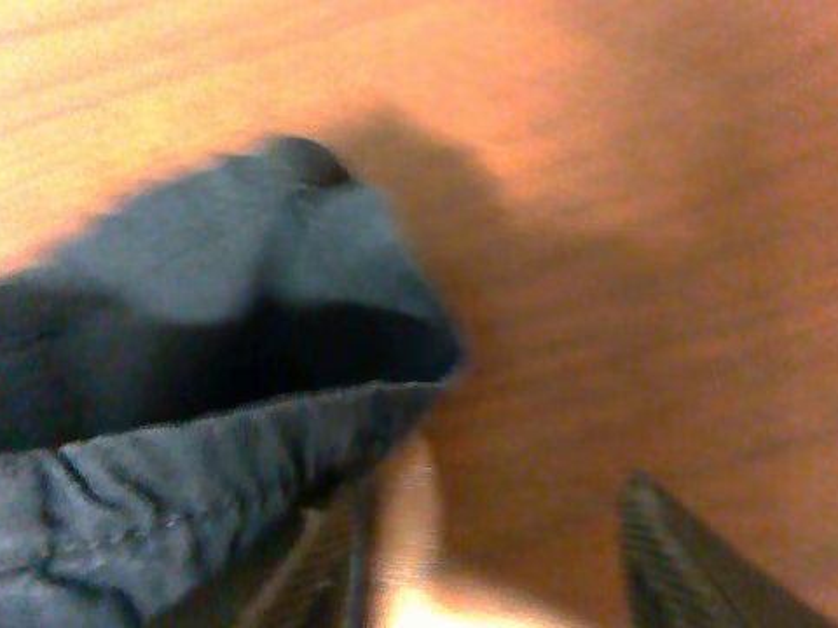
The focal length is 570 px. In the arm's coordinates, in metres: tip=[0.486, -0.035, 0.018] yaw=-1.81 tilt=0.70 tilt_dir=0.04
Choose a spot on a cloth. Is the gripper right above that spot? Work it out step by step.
Cloth: at (182, 375)
Going straight down, the gripper lands at: (508, 505)
Offset right in the picture ≈ -0.078 m
Offset up in the picture ≈ 0.027 m
Picture right, in the arm's axes = (cos(yaw), sin(yaw)) = (cos(-1.81), sin(-1.81)) = (-0.237, -0.972)
Picture up, in the arm's axes = (-sin(yaw), cos(yaw)) = (0.972, -0.237)
Move = offset right × picture right + offset up × picture up = -0.078 × (-0.237, -0.972) + 0.027 × (0.972, -0.237) = (0.045, 0.069) m
New position = tip + move = (0.486, -0.035) + (0.045, 0.069) = (0.531, 0.034) m
Distance to move = √(0.045² + 0.069²) = 0.082 m
Lined up (within 0.02 m)? 0.082 ≥ 0.02, so no
